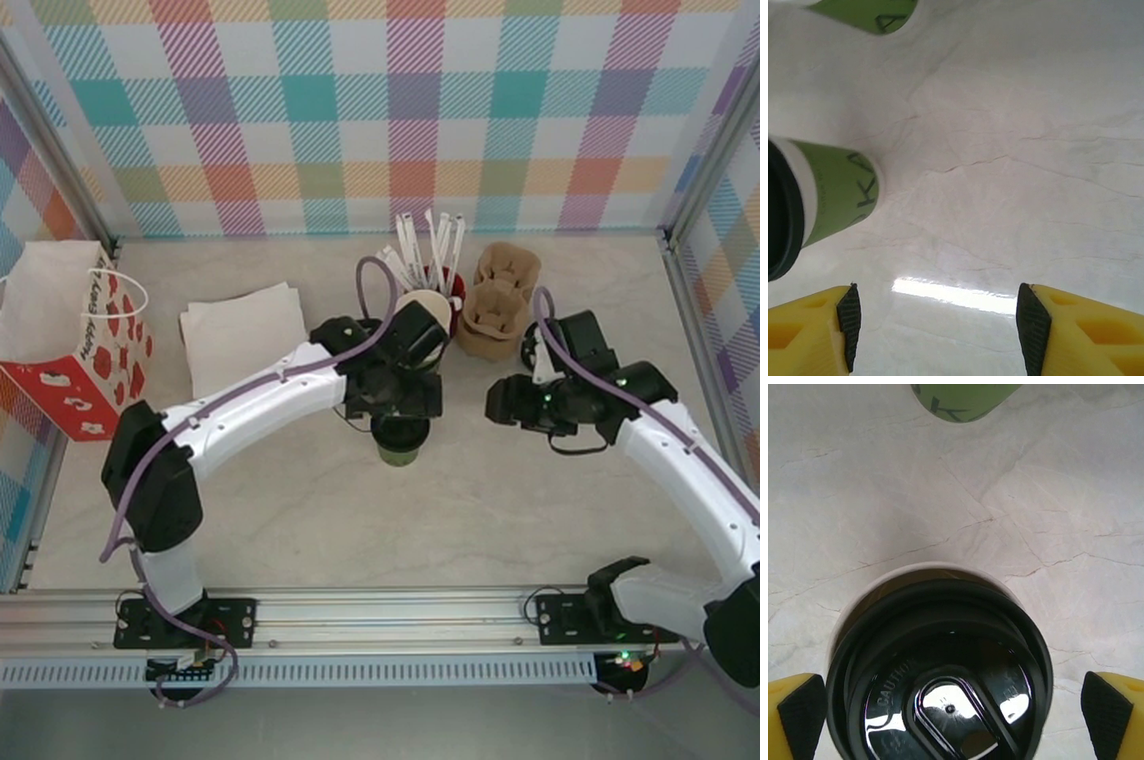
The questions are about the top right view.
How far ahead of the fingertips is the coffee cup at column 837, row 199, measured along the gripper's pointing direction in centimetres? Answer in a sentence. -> Moving straight along its axis, the tool tip reaches the level of the coffee cup at column 837, row 199 after 12.4 cm.
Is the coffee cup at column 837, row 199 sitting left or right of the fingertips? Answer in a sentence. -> To center on the coffee cup at column 837, row 199, the arm must translate left.
